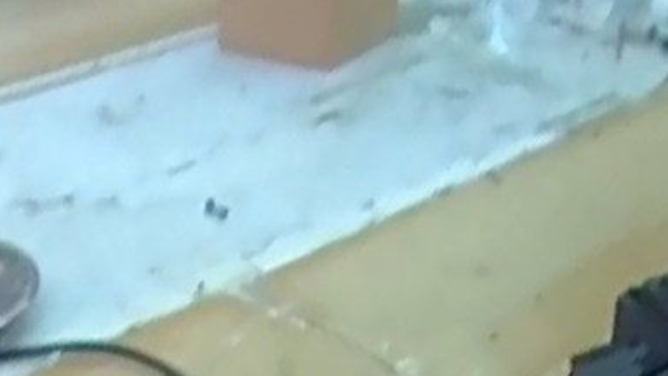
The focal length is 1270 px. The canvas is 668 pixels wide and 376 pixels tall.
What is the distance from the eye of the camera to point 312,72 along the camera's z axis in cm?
103.3

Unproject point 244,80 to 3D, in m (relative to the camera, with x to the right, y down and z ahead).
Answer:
(-0.072, -0.086, 1.027)

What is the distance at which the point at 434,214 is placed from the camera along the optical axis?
2.680 feet

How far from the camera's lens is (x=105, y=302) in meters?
0.718

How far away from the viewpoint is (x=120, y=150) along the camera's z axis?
36.06 inches

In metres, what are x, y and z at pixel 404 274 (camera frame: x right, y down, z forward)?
(0.041, 0.050, 0.749)

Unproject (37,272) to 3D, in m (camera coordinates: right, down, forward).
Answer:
(-0.171, 0.049, 0.731)

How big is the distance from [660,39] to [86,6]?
542mm

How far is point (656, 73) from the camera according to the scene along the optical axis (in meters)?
1.045

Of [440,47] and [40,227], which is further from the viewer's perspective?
[440,47]

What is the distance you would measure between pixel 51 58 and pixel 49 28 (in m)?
0.085

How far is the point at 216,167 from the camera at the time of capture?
0.885m

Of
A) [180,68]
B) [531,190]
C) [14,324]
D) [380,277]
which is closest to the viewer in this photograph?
[14,324]

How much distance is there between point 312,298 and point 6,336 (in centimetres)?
17.0

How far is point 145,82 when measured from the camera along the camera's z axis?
1.027m

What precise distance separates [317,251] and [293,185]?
95 millimetres

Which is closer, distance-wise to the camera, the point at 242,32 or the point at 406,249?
the point at 406,249

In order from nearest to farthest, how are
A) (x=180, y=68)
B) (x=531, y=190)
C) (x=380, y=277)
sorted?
(x=380, y=277)
(x=531, y=190)
(x=180, y=68)

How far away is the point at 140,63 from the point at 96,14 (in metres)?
0.174

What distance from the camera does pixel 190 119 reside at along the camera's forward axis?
3.176 feet

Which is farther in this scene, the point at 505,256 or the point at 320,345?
the point at 505,256

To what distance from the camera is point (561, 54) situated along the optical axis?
42.39 inches

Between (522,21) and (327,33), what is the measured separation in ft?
0.641
